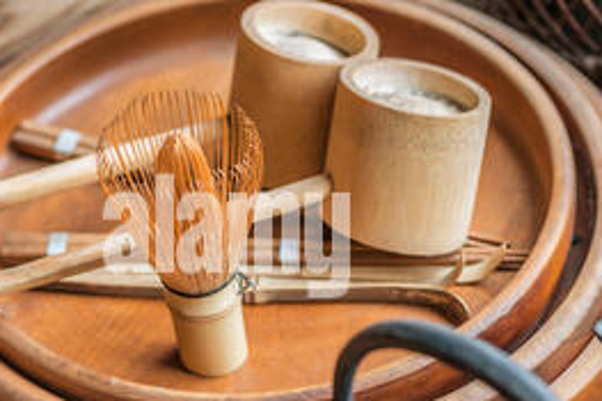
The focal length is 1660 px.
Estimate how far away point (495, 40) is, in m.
0.819
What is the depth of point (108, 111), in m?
0.845
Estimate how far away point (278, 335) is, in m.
0.712
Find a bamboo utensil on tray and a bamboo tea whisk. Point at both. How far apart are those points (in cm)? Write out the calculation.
Bamboo utensil on tray: pixel (262, 250), depth: about 72.6 cm
Bamboo tea whisk: pixel (188, 211), depth: about 62.2 cm
Gap across the image: about 3.3 cm
Depth gap = 72.6 - 62.2 = 10.4 cm
Total distance = sqrt(gap across the image^2 + depth gap^2) = sqrt(3.3^2 + 10.4^2) = 10.9 cm
